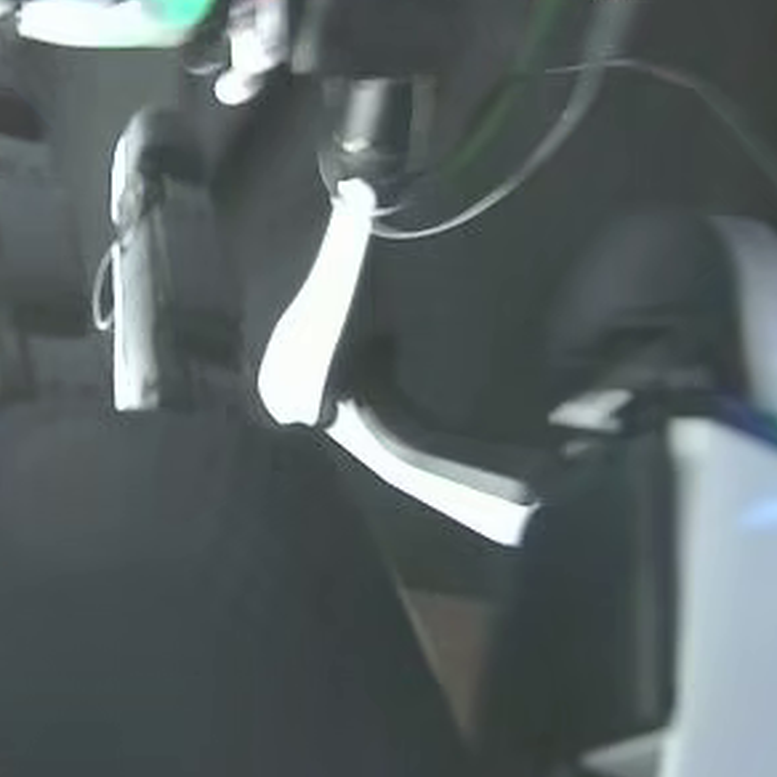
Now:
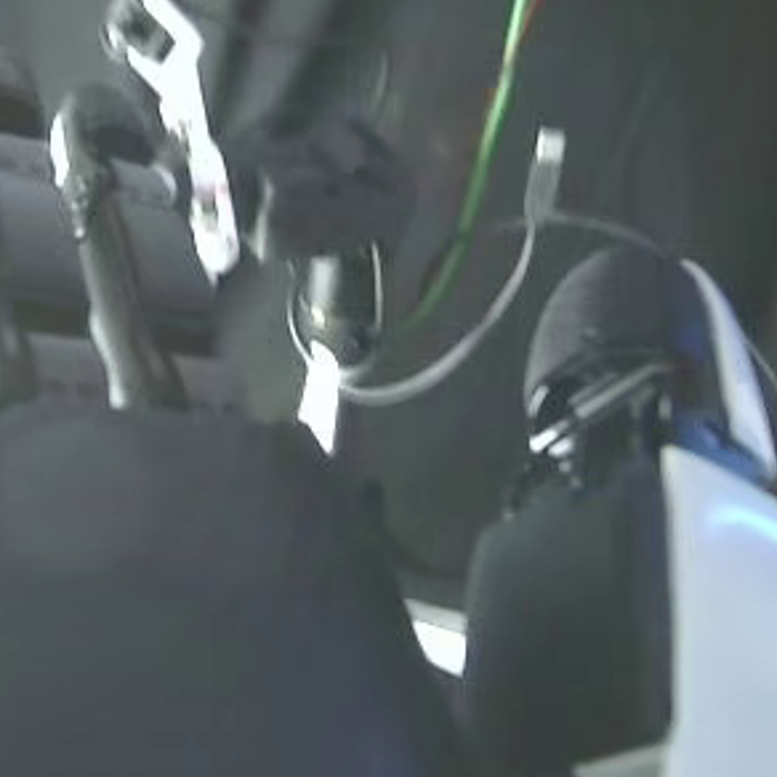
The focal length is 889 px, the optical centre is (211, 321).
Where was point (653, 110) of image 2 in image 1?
out of view
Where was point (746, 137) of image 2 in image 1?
out of view
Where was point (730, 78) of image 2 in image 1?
out of view
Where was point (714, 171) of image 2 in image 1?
out of view
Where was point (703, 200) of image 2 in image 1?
out of view
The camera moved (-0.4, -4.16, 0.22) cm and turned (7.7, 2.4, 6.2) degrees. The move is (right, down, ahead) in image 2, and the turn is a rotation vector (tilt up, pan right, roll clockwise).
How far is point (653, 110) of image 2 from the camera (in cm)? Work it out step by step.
Same point in image 1: out of view, so can't triangulate
Depth by eye ≈ 90.1 cm
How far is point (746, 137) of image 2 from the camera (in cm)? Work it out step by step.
Same point in image 1: out of view, so can't triangulate
Depth by eye ≈ 93.2 cm
